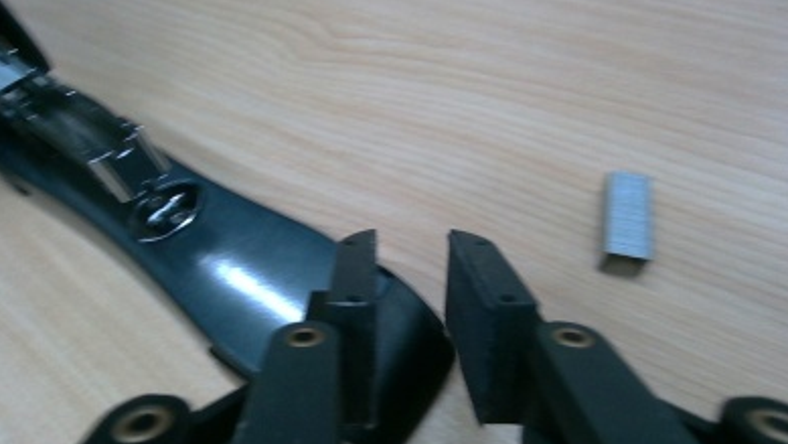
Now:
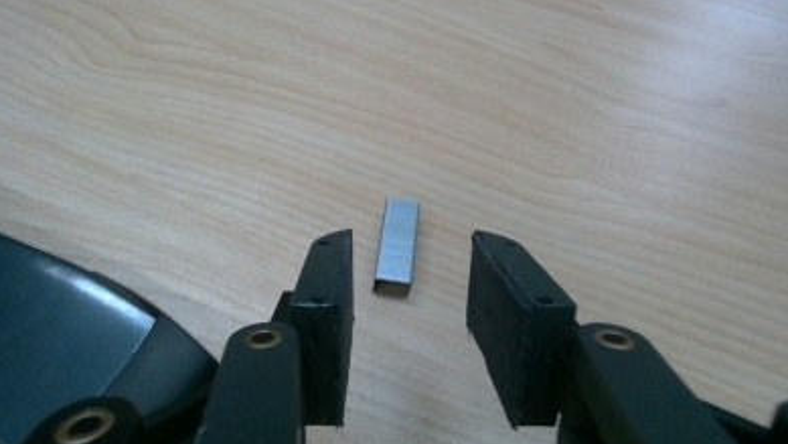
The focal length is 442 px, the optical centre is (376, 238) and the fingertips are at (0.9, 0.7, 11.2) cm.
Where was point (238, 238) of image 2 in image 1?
[444, 210]
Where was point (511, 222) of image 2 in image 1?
[765, 202]
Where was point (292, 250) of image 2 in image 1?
[502, 222]
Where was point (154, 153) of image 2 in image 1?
[358, 132]
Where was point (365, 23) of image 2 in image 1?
[556, 6]
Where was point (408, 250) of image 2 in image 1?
[637, 228]
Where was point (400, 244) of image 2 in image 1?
[627, 222]
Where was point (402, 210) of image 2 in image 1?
[627, 188]
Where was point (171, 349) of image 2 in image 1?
[401, 306]
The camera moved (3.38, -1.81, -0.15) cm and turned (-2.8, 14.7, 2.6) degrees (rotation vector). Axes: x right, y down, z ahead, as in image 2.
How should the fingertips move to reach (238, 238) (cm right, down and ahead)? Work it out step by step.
Match in image 1: (444, 210)
Lens distortion: small
Without the rotation = (444, 210) rotated by (2.8, -14.7, -2.6) degrees = (328, 188)
Disparity in x = 328 − 238 = 90 px
Pixels from centre = 328 − 376 = -48 px
Depth = (focal length × move right − pixels from centre × move ahead) / disparity = (442 × 3.38 − (-48) × (-0.15)) / 90 = (1493.96 − 7.2) / 90 = 1486.76 / 90 = 16.5 cm
Right of the camera = (x − centre x) × depth / focal length = (238 − 376) × 16.5 / 442 = -5.2 cm
Down from the camera = (y − centre y) × depth / focal length = (238 − 238) × 16.5 / 442 = 0.0 cm
From the fingertips = (right, down, depth) − fingertips = (-5.2, 0.0, 16.5) − (0.9, 0.7, 11.2) = (-6.1, -0.7, 5.3) cm
If I closed now, would that point be between the fingertips? no
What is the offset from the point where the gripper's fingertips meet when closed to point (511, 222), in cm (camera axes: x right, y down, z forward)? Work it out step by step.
Match in image 1: (765, 202)
Lens distortion: small
Without the rotation = (765, 202) rotated by (2.8, -14.7, -2.6) degrees = (597, 175)
Disparity in x = 597 − 511 = 86 px
Pixels from centre = 597 − 376 = 221 px
Depth = (focal length × move right − pixels from centre × move ahead) / disparity = (442 × 3.38 − 221 × (-0.15)) / 86 = (1493.96 − (-33.15)) / 86 = 1527.11 / 86 = 17.8 cm
Right of the camera = (x − centre x) × depth / focal length = (511 − 376) × 17.8 / 442 = 5.4 cm
Down from the camera = (y − centre y) × depth / focal length = (222 − 238) × 17.8 / 442 = -0.6 cm
From the fingertips = (right, down, depth) − fingertips = (5.4, -0.6, 17.8) − (0.9, 0.7, 11.2) = (4.5, -1.3, 6.6) cm
If I closed now, would that point be between the fingertips? no
